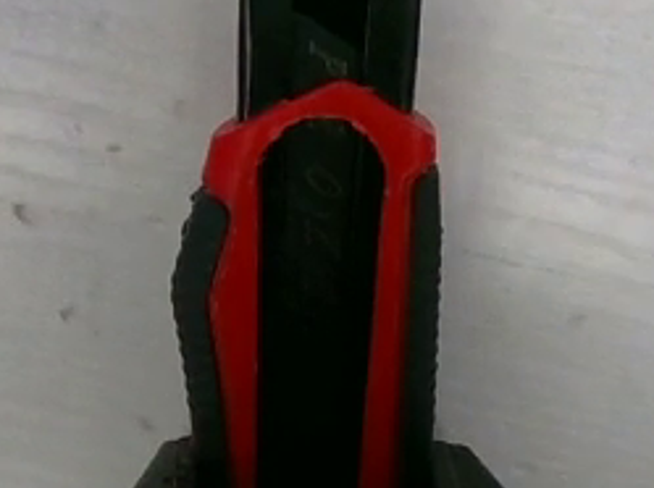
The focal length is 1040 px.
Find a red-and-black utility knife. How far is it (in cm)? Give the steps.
Location: (305, 271)
Endpoints: (195, 423), (429, 431)
Size in pixels = sqrt((429 - 195)**2 + (431 - 423)**2) = 234 px
Physical size ~ 3.0 cm
Distance from the camera = focal length * physical size / size in pixels = 1040 * 3.0 / 234 = 13.3 cm
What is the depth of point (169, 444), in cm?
14.8
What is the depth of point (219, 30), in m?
0.133
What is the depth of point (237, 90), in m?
0.136
